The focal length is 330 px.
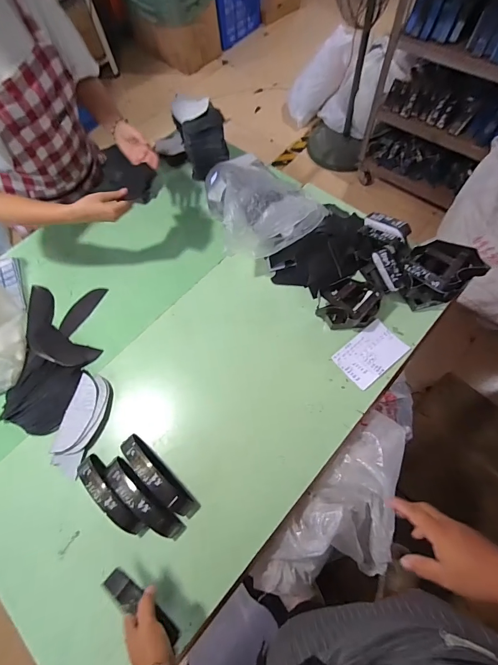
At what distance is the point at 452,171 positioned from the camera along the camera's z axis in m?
1.614

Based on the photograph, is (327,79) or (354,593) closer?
(354,593)

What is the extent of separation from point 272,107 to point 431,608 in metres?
2.632

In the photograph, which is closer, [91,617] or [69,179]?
[91,617]

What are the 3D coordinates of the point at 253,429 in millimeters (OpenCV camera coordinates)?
(9, 208, 713)

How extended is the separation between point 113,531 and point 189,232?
29.55 inches

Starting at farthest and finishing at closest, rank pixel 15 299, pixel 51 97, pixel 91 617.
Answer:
pixel 15 299, pixel 51 97, pixel 91 617

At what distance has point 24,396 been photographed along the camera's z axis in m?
0.757

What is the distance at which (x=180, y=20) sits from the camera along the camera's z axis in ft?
7.035

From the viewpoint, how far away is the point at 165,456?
0.706 meters

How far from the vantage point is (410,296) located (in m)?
0.784

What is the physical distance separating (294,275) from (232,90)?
7.012 ft

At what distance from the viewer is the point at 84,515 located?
66.4 cm

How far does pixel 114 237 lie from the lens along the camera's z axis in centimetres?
95.4

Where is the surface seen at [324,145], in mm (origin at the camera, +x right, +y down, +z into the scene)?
(458, -1129, 2018)

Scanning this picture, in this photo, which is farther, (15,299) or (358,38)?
(358,38)

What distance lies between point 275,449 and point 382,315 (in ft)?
1.349

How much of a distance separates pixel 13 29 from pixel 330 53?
172.0 centimetres

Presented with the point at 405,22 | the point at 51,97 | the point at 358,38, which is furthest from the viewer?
the point at 358,38

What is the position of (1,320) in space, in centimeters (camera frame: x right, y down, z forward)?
(-62.0, -3.1, 83.6)

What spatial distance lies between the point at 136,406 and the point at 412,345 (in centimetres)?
64.7

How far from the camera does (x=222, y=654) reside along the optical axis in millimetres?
1006

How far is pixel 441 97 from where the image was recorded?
143.1 centimetres
